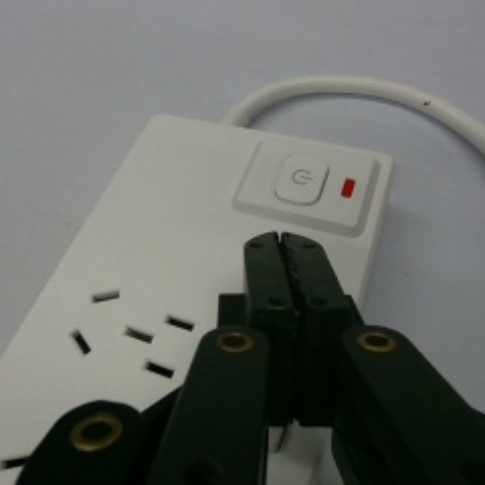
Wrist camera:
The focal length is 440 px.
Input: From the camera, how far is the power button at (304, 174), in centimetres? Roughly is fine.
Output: ~13cm
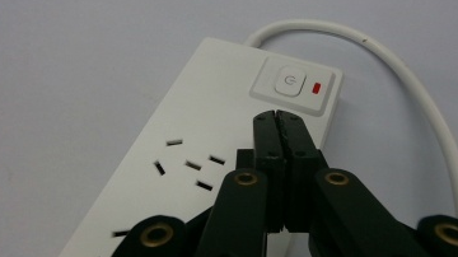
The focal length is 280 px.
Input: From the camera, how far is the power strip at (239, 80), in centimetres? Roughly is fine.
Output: ~15cm
